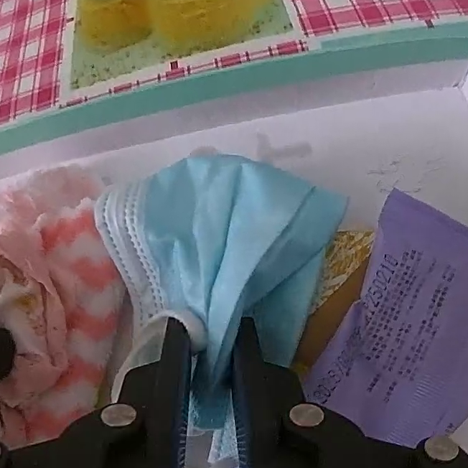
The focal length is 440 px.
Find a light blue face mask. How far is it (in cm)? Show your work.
Position in the image: (215, 240)
Edges: (109, 252), (304, 321)
Span in the image = √((304 - 109)² + (321 - 252)²) = 207 px
Physical span ≈ 6.1 cm
Depth = focal length × physical span / span in the image = 440 × 6.1 / 207 = 13.0 cm
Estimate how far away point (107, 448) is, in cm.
6.8
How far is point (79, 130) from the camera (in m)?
0.170
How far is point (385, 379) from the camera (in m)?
0.104
